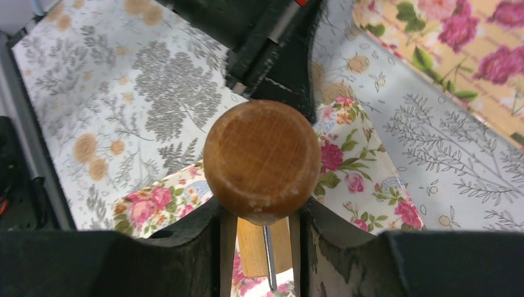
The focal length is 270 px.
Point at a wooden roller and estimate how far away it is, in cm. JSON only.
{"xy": [261, 146], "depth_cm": 8.6}
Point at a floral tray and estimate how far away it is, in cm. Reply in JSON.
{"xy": [455, 37], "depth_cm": 24.5}
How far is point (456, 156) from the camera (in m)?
0.23
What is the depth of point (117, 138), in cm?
34.4
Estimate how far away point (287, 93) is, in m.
0.23
